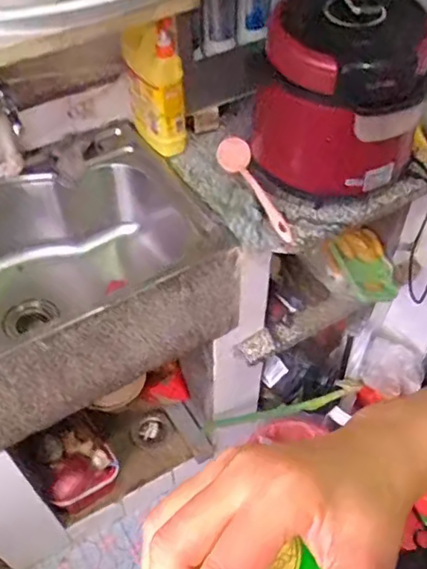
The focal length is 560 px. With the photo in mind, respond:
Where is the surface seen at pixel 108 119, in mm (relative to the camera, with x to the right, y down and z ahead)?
(-199, -306, 1094)

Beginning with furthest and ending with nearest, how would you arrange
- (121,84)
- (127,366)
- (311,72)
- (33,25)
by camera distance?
(121,84), (127,366), (311,72), (33,25)

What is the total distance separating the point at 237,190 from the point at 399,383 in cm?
65.1

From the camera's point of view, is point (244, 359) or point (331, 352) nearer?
point (244, 359)

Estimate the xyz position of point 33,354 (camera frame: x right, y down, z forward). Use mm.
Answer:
(-275, 108, 838)

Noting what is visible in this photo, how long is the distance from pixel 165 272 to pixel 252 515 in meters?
0.70

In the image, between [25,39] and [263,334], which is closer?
[25,39]

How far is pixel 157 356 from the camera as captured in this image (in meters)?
1.02

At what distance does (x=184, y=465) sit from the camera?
139.7cm

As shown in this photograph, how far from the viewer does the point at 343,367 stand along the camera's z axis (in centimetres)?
136.9

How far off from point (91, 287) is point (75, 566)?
69.1 cm

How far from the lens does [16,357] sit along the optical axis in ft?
2.71

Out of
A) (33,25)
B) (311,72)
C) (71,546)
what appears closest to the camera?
(33,25)

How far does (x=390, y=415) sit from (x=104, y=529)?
1.25 meters

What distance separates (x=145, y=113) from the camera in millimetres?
1051

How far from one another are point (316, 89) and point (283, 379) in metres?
0.67

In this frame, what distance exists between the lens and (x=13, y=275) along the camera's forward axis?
1.16 metres

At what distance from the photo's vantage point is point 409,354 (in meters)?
1.37

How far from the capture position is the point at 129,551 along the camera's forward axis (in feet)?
4.40

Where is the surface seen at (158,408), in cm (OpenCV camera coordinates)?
(-14.2, 32.3, 140.6)

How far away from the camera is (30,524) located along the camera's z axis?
1.29 m

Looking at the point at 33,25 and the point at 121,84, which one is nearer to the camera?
the point at 33,25

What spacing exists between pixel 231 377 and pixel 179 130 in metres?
0.52
